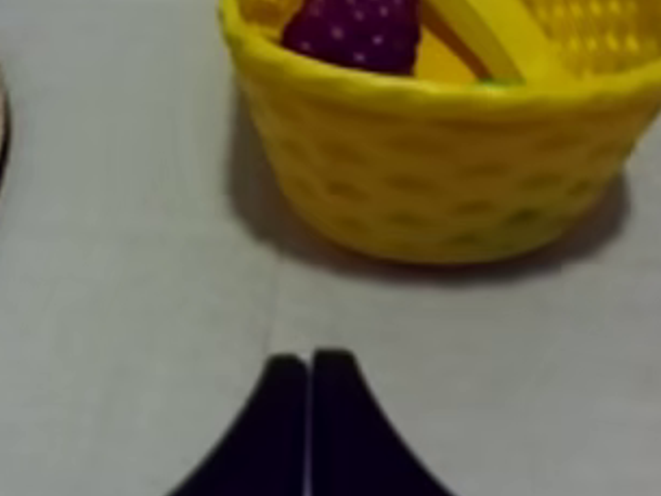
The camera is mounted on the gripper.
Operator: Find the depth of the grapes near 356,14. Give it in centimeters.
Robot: 36.8 centimeters
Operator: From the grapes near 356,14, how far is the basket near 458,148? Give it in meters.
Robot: 0.126 meters
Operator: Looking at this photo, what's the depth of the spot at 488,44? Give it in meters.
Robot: 0.394 meters
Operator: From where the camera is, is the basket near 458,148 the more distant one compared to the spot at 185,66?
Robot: no
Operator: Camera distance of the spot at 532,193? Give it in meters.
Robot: 0.294 meters
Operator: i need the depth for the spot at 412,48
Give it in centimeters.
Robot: 38.0 centimeters
